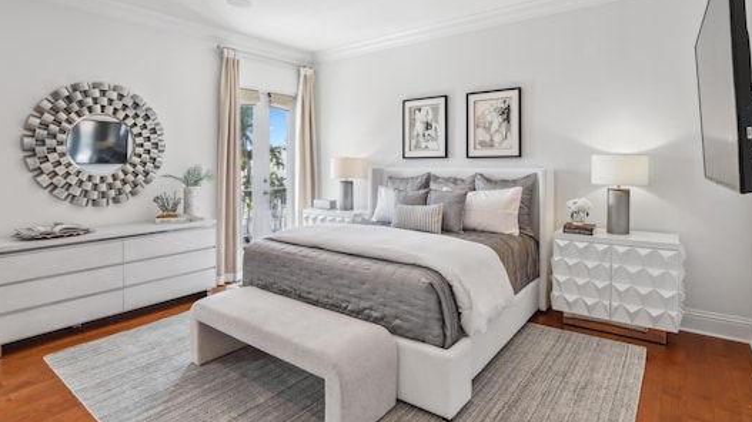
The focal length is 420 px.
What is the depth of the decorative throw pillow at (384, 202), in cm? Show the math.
Opposite edges: (389, 187), (381, 222)
Real size ≈ 36.6 cm
Size in the image = √((389 - 381)² + (222 - 187)²) = 36 px
Distance = focal length × real size / size in the image = 420 × 36.6 / 36 = 427.0 cm
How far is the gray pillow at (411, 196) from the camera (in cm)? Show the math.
Opposite edges: (394, 196), (427, 196)
Real size ≈ 31.4 cm
Size in the image = 427 - 394 = 33 px
Distance = focal length × real size / size in the image = 420 × 31.4 / 33 = 399.6 cm
